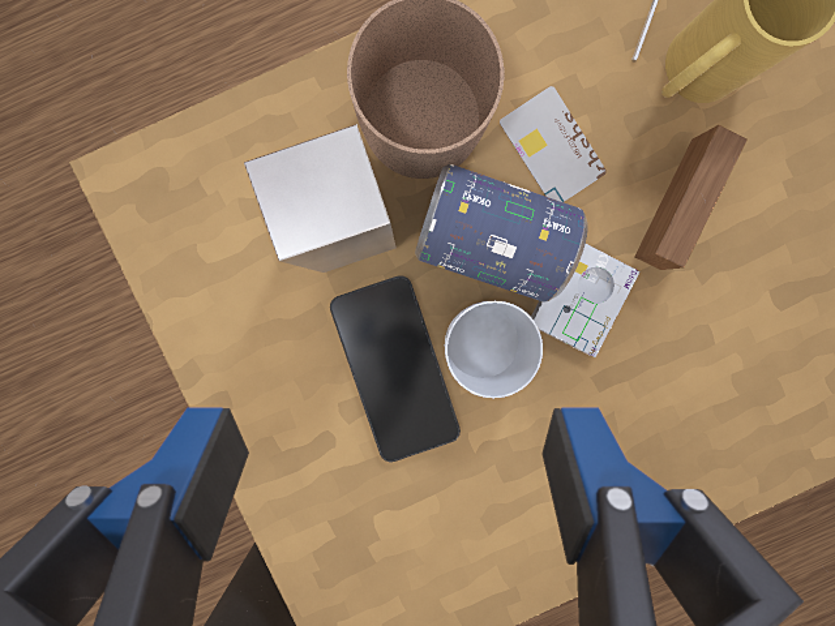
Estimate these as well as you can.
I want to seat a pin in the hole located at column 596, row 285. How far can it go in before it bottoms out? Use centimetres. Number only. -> 0.6
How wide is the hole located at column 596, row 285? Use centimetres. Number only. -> 3.0
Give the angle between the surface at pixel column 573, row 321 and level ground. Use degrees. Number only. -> 0
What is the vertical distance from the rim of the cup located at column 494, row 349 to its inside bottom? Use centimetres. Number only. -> 4.9
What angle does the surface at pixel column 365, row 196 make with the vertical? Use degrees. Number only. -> 90
